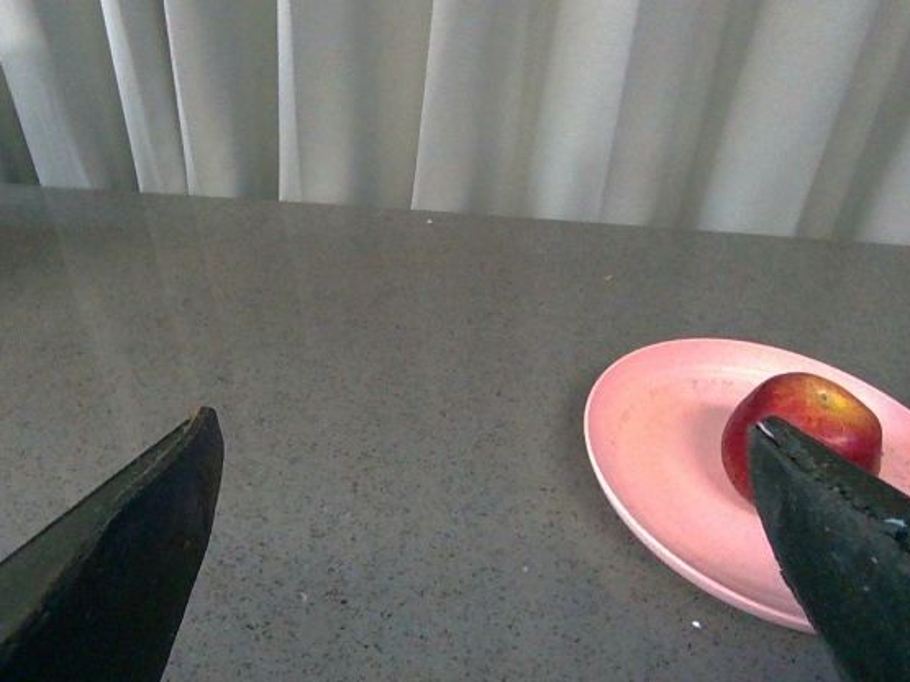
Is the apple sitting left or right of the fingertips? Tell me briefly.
right
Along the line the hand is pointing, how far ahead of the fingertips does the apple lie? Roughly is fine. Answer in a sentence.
That'd be 21 cm.
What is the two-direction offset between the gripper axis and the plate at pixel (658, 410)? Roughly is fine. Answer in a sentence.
Move the gripper 16 cm to the right and 23 cm down.
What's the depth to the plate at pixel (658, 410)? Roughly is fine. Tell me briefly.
Maybe 46 cm.
